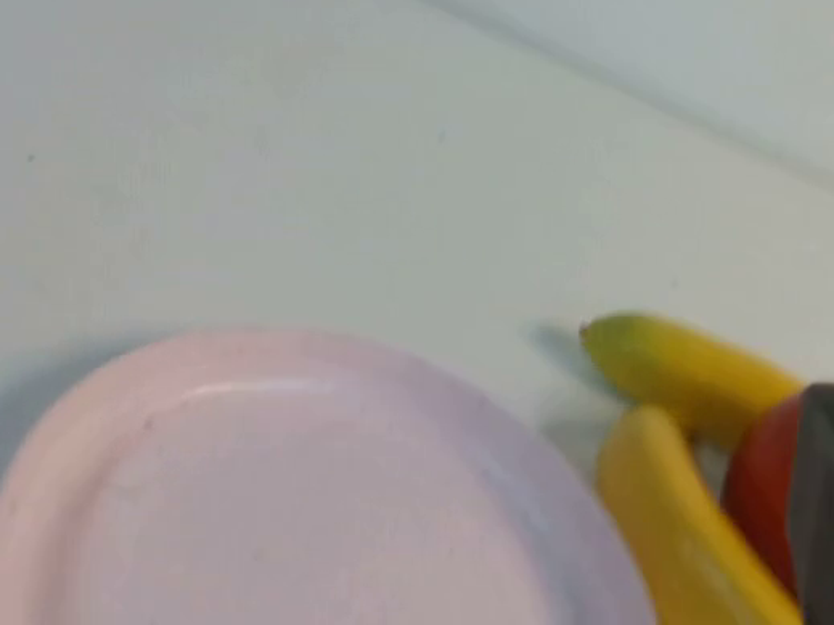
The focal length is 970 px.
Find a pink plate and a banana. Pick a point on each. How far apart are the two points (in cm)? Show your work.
Pink plate: at (254, 476), depth ~ 29.3 cm
Banana: at (701, 569), depth ~ 30.5 cm
Offset across the image ~ 14.0 cm
Depth offset = 30.5 - 29.3 = 1.2 cm
Straight-line distance = sqrt(offset across the image**2 + depth offset**2) = sqrt(14.0**2 + 1.2**2) = 14.1 cm
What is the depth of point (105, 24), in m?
0.480
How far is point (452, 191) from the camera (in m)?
0.498
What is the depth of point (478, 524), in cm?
31.8
